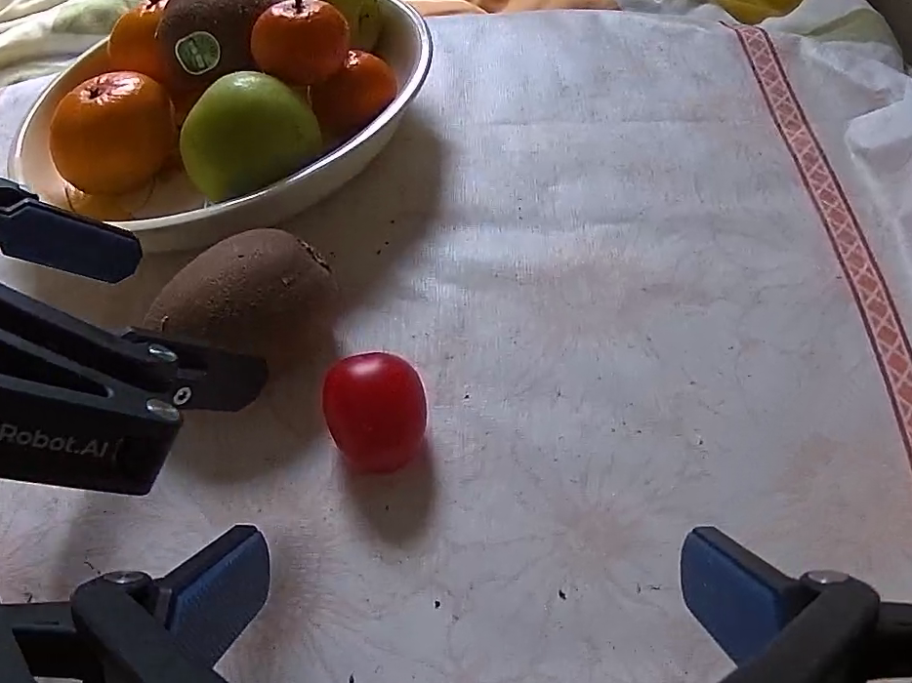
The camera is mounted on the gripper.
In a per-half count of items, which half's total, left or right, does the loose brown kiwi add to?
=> left
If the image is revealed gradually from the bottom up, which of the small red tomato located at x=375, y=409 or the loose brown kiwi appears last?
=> the loose brown kiwi
